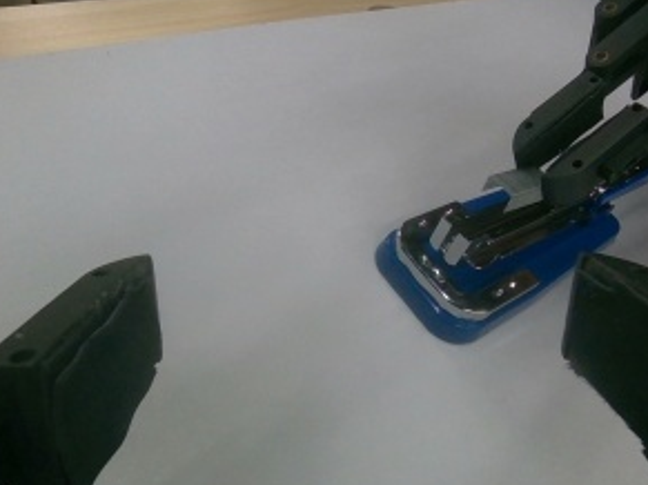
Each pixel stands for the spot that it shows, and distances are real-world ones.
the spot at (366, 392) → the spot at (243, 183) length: 11 centimetres.
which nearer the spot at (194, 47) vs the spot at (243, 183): The spot at (243, 183).
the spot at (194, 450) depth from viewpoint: 15 centimetres.
